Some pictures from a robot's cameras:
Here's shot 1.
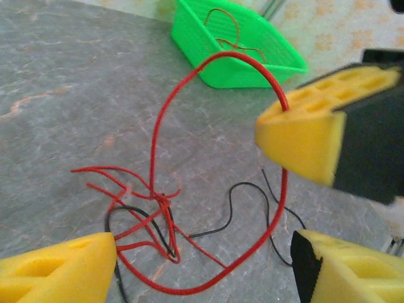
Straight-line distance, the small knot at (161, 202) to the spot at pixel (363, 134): 10.2in.
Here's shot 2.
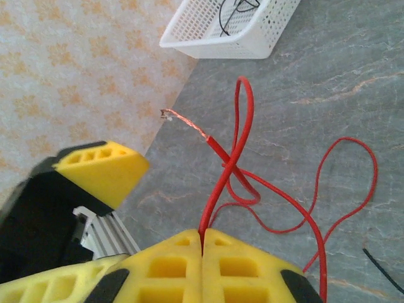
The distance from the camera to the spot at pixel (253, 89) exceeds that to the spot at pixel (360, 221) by 8.4in.
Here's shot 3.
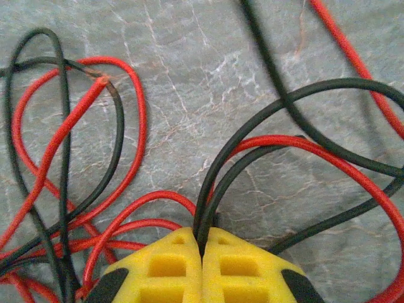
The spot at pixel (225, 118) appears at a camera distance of 4.3in.
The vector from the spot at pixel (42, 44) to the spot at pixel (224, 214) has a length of 5.1in.
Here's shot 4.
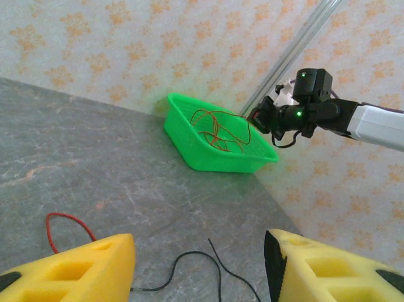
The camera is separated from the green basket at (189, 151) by 24.6in.
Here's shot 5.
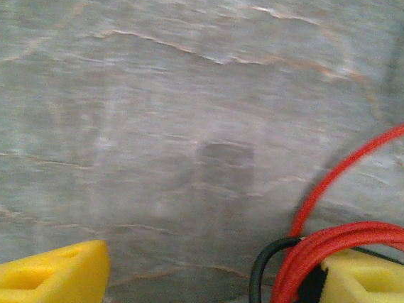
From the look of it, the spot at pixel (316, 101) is 4.1in from the camera.
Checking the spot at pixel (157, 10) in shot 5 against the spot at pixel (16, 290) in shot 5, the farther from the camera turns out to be the spot at pixel (157, 10) in shot 5.
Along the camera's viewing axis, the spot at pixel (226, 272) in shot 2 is 2.8in out.
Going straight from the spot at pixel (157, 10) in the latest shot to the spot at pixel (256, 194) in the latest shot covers 3.2in.
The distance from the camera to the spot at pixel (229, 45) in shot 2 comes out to 18.6in.
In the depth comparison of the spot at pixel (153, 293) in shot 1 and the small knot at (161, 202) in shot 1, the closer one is the spot at pixel (153, 293) in shot 1.
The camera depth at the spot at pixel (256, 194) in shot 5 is 4.0in.
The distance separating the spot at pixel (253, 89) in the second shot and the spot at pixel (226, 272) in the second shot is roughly 18.1in.
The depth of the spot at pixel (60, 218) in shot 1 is 9.9in.
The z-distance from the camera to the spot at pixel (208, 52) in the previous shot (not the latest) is 28.3in.
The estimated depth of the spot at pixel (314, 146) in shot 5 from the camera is 4.0in.
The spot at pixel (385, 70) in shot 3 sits 3.9in from the camera.
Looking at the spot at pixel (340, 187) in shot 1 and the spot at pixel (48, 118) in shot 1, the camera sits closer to the spot at pixel (340, 187) in shot 1.
